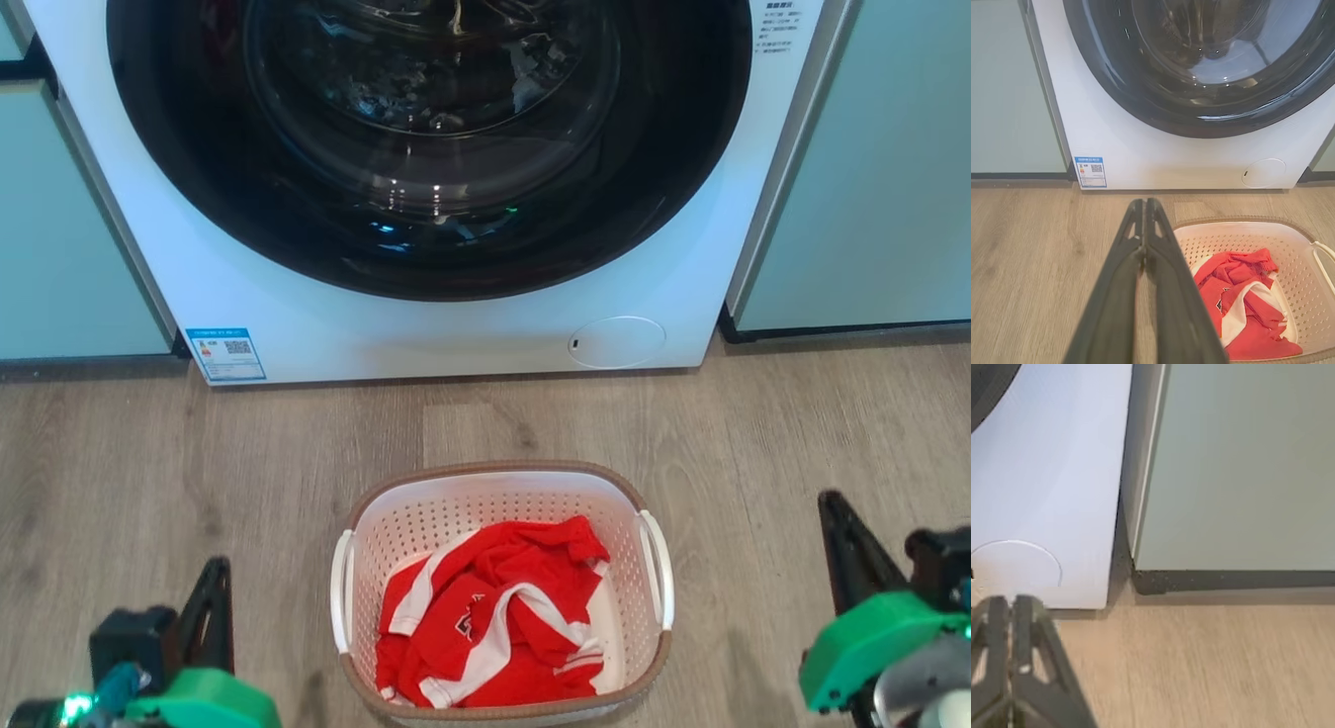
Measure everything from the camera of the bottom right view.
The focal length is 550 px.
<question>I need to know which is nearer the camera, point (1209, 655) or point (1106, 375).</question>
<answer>Point (1106, 375), it seems.</answer>
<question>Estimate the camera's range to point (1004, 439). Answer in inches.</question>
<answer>Its depth is about 19.0 inches.</answer>
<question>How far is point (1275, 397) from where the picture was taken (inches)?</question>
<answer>Estimated at 20.7 inches.</answer>
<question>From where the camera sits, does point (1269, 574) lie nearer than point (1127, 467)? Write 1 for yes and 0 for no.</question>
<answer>0</answer>
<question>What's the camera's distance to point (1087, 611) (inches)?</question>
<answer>It's 27.9 inches away.</answer>
